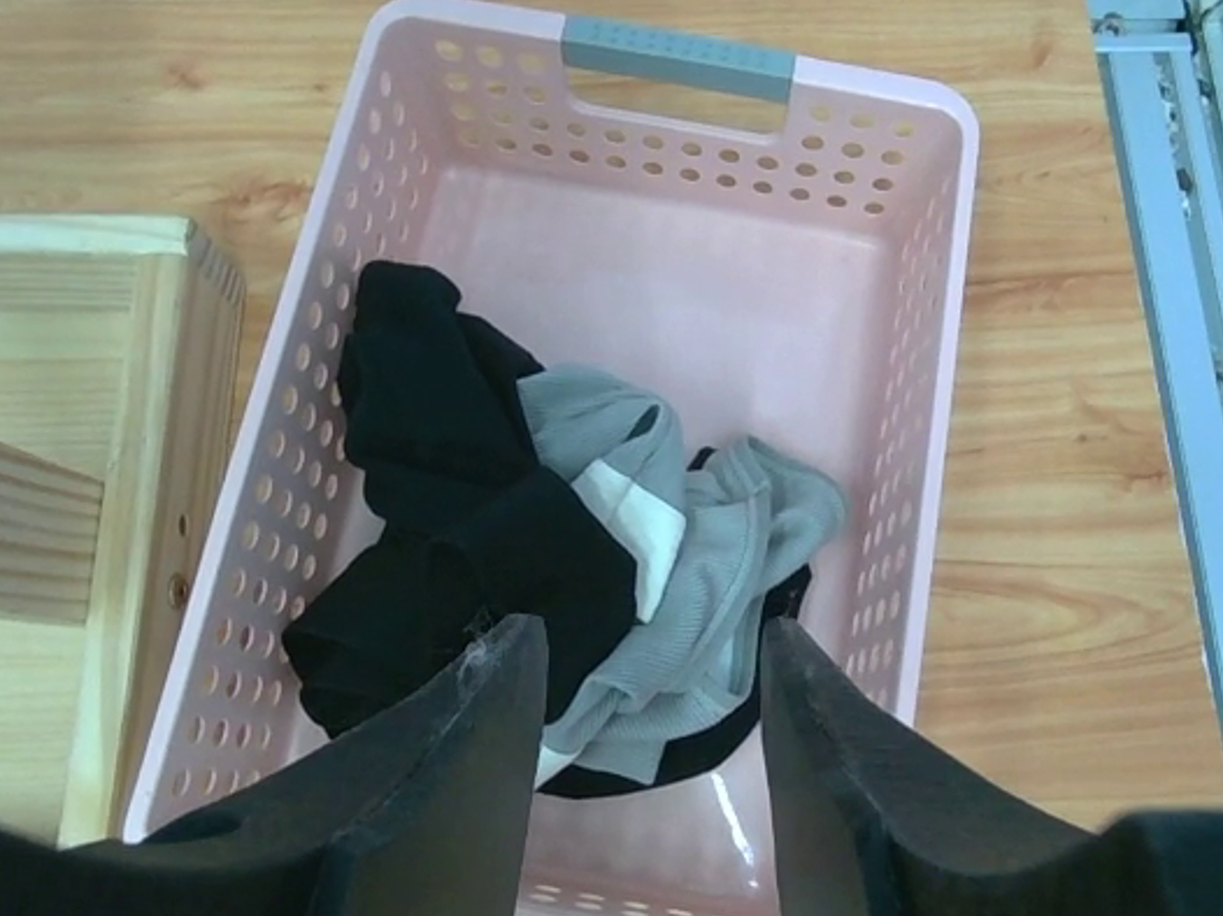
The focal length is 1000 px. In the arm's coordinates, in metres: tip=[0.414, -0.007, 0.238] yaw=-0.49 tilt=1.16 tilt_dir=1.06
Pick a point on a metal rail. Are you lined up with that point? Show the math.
Metal rail: pixel (1170, 310)
Going straight down, the gripper lands at: (653, 733)
Error right in the picture ≈ 0.221 m
Error up in the picture ≈ 0.183 m
Picture right, in the arm's axes = (cos(yaw), sin(yaw)) = (cos(-0.49), sin(-0.49)) = (0.882, -0.471)
Picture up, in the arm's axes = (-sin(yaw), cos(yaw)) = (0.471, 0.882)
Move = error right * picture right + error up * picture up = 0.221 * (0.882, -0.471) + 0.183 * (0.471, 0.882) = (0.281, 0.057) m
New position = tip + move = (0.414, -0.007) + (0.281, 0.057) = (0.695, 0.050) m
Length of the move = sqrt(0.281^2 + 0.057^2) = 0.287 m
Lined up (within 0.02 m)? 0.287 >= 0.02, so no
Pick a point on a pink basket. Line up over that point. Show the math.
Pink basket: pixel (775, 287)
Going straight down, the gripper lands at: (653, 733)
Error right in the picture ≈ 0.048 m
Error up in the picture ≈ 0.181 m
Picture right, in the arm's axes = (cos(yaw), sin(yaw)) = (cos(-0.49), sin(-0.49)) = (0.882, -0.471)
Picture up, in the arm's axes = (-sin(yaw), cos(yaw)) = (0.471, 0.882)
Move = error right * picture right + error up * picture up = 0.048 * (0.882, -0.471) + 0.181 * (0.471, 0.882) = (0.128, 0.137) m
New position = tip + move = (0.414, -0.007) + (0.128, 0.137) = (0.542, 0.130) m
Length of the move = sqrt(0.128^2 + 0.137^2) = 0.187 m
Lined up to begin with (within 0.02 m)? 0.187 >= 0.02, so no
